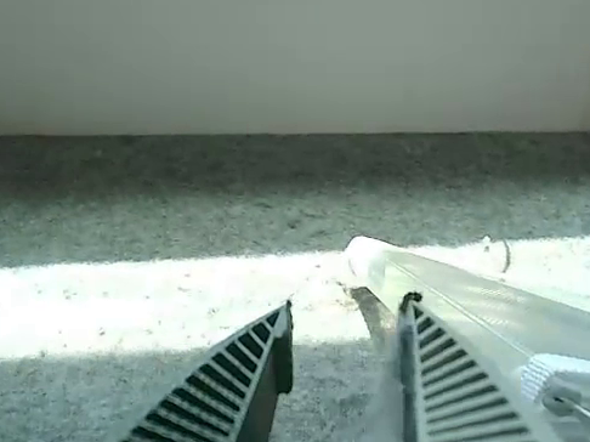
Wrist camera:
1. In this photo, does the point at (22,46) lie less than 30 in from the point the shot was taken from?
Yes.
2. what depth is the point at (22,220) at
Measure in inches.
15.8 in.
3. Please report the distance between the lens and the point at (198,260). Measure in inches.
15.2 in.
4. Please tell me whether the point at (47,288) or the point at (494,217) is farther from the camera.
The point at (494,217).
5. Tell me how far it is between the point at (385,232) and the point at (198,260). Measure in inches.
5.8 in.
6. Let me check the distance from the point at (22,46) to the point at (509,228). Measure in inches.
16.4 in.
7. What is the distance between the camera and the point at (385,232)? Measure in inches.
17.0 in.
